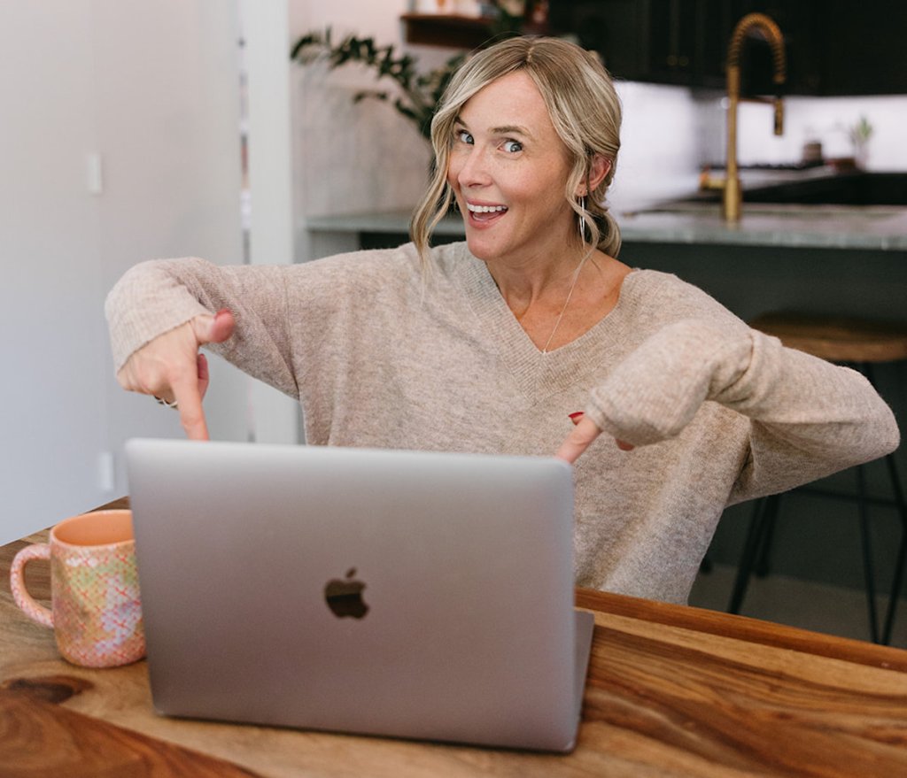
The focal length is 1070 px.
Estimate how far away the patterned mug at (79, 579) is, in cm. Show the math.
Edge pixels: (89, 512), (89, 668)
Physical size ≈ 13.6 cm
Size in the image = 668 − 512 = 156 px
Distance = focal length × physical size / size in the image = 1070 × 13.6 / 156 = 93.3 cm
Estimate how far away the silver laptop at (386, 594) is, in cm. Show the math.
Edge pixels: (139, 594), (592, 617)
Physical size ≈ 33.8 cm
Size in the image = √((592 − 139)² + (617 − 594)²) = 454 px
Distance = focal length × physical size / size in the image = 1070 × 33.8 / 454 = 79.7 cm
